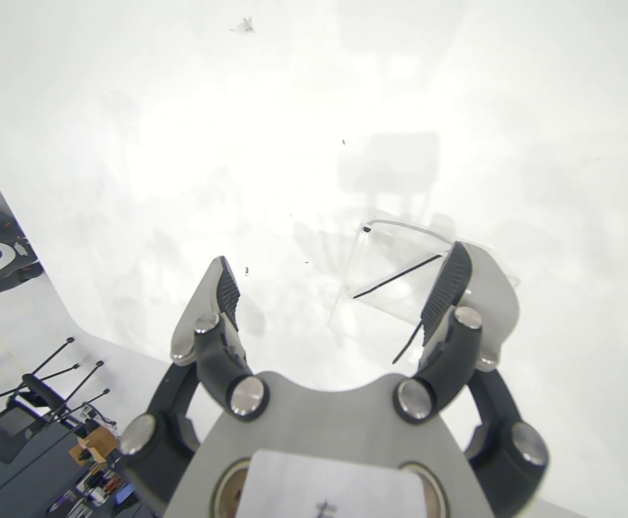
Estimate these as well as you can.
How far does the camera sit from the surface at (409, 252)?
17.2cm.
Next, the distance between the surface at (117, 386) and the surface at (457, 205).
375.9cm.
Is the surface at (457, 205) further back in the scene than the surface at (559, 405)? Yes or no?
No.
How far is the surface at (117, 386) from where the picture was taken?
244.0cm.
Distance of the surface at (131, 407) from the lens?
254.6cm.
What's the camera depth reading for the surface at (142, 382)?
219.1cm.
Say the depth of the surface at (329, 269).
20.2cm.
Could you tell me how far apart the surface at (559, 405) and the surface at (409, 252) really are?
17.6cm.
